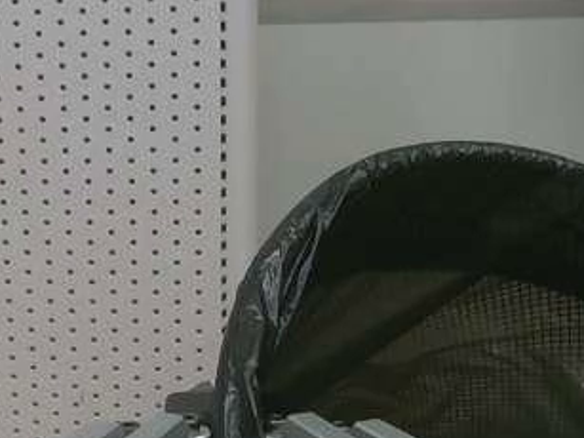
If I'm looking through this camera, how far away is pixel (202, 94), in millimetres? 568 millimetres
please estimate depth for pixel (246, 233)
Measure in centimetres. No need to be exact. 60 centimetres
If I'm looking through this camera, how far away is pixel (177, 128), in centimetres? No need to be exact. 57 centimetres
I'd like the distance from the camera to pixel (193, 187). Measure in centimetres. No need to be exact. 58 centimetres
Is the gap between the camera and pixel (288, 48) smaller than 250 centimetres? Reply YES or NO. YES
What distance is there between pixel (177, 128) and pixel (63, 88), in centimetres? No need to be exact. 9 centimetres
